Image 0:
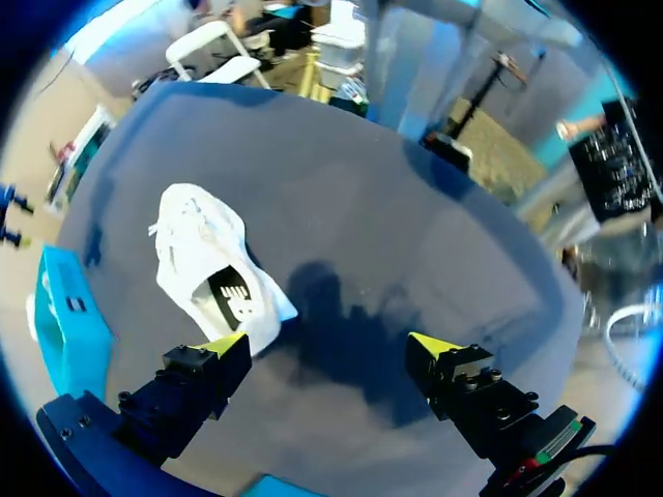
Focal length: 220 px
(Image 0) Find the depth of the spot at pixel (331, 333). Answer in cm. Roughly 27.8 cm from the viewpoint.
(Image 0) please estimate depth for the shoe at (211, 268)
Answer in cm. I'd estimate 20.9 cm.
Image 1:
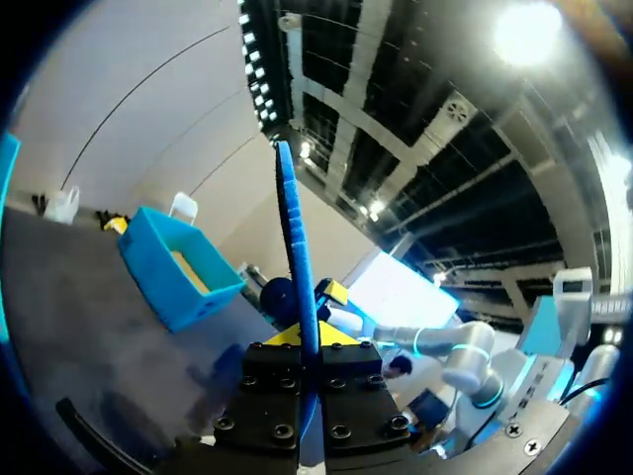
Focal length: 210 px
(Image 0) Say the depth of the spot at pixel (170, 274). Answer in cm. It's 20.9 cm away.
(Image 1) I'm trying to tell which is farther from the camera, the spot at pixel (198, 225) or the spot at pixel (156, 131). The spot at pixel (198, 225) is the farther one.
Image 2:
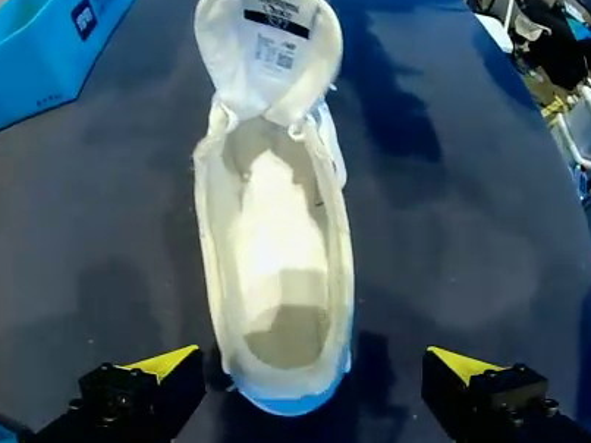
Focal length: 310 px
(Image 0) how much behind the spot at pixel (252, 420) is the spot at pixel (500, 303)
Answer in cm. Looks like 3.8 cm.
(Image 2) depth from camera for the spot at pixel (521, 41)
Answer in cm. Around 134.3 cm.
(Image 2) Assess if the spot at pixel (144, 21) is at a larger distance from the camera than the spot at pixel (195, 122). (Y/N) Y
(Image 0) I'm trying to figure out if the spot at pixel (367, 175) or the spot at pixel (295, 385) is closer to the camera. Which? The spot at pixel (295, 385), it seems.
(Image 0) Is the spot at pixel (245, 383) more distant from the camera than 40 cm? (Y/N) N
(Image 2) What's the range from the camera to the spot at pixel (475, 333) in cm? Close to 21.7 cm.
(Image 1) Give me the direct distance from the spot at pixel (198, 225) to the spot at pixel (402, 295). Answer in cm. Around 252.2 cm.
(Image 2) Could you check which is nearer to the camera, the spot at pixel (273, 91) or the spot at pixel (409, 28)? Going with the spot at pixel (273, 91).
